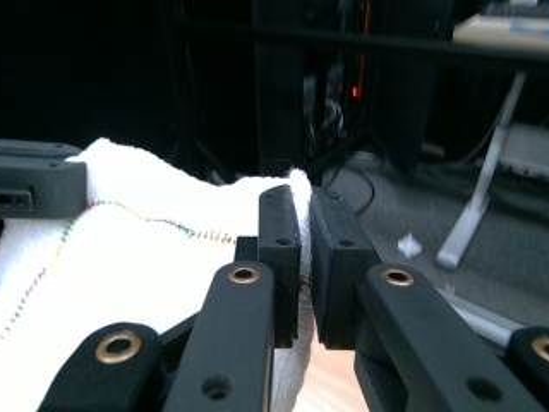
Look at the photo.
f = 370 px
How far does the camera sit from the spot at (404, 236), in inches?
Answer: 56.7 inches
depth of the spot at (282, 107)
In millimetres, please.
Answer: 1461 millimetres
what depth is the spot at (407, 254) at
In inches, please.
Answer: 53.4 inches
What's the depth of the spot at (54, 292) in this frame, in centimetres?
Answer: 13.3 centimetres
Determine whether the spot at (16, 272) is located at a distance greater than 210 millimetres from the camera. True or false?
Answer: false
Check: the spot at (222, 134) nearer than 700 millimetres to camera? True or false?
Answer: false
